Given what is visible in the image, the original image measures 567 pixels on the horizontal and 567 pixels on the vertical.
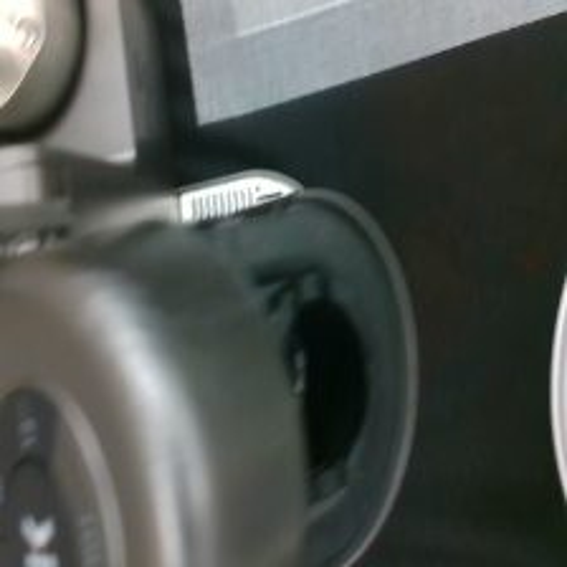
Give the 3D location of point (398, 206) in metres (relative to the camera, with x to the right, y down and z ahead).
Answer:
(0.087, -0.043, 0.513)

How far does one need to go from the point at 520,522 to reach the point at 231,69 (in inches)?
13.63

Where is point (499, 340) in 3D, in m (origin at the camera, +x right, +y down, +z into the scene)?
(0.171, 0.031, 0.516)

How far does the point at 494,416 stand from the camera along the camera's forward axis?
20.43 inches

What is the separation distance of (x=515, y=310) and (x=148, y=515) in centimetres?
42.8

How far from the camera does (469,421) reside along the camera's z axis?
52.0cm

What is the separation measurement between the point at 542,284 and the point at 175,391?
43.1 centimetres

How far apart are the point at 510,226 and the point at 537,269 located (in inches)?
1.29

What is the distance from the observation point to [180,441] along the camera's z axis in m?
0.15

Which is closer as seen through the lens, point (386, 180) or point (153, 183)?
point (153, 183)

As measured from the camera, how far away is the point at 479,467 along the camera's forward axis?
521 mm

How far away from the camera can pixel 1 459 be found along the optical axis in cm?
16.8

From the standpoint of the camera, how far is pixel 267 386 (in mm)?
168

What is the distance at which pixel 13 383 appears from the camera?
165 mm

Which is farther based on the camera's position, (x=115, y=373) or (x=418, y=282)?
(x=418, y=282)

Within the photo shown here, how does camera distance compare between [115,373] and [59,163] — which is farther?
[59,163]

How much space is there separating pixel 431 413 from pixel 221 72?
257 millimetres

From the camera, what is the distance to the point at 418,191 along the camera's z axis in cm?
51.2

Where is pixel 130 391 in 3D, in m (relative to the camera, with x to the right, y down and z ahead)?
(-0.039, 0.017, 0.149)

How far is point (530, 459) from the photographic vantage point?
0.52 meters

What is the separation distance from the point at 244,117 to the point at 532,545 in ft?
1.10

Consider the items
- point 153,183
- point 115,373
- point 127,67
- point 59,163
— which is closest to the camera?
point 115,373

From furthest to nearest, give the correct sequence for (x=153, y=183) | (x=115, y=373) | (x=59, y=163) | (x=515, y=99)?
(x=515, y=99), (x=153, y=183), (x=59, y=163), (x=115, y=373)
